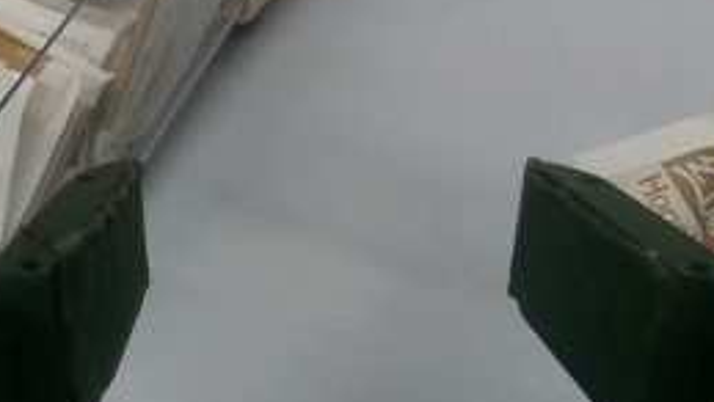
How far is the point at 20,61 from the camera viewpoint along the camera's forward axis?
12.4 cm

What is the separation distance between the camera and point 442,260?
169 mm

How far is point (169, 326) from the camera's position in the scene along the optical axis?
153mm

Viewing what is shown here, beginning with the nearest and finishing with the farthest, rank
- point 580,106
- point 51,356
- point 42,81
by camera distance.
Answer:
point 51,356
point 42,81
point 580,106

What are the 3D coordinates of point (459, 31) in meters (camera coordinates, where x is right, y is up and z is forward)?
(0.036, 0.061, 0.217)

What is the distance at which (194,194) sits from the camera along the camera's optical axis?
0.17 metres

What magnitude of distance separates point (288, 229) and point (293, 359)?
0.120 ft

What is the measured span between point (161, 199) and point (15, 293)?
11.2 centimetres

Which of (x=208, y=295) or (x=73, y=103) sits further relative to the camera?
(x=208, y=295)

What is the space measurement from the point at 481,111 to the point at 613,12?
0.07 metres

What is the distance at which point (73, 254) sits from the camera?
0.07 metres

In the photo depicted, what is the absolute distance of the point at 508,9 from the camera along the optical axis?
0.23 metres

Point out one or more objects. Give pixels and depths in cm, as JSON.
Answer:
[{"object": "single sachet", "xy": [704, 191], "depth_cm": 16.2}]

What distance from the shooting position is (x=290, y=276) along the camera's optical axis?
16.3 centimetres

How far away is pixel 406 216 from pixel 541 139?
0.170 feet

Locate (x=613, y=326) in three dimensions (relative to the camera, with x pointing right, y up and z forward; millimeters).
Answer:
(31, -15, 80)

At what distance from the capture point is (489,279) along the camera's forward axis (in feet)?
0.55

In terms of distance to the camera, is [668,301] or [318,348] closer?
[668,301]
